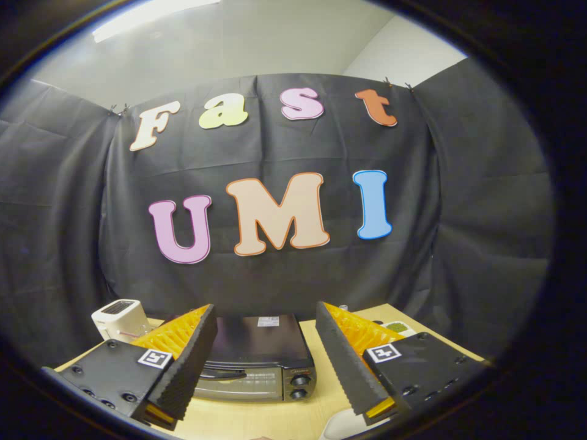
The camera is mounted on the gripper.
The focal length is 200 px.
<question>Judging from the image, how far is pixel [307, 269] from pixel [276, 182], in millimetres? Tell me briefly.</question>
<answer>Somewhere around 381 millimetres.</answer>
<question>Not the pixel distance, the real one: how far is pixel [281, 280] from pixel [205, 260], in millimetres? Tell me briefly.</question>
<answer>Roughly 304 millimetres.</answer>
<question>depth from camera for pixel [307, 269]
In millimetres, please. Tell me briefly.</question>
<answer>Around 717 millimetres.</answer>
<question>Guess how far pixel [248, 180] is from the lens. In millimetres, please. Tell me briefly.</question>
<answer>Maybe 701 millimetres.</answer>
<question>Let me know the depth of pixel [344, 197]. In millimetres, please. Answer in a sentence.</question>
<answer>I'd estimate 731 millimetres.</answer>
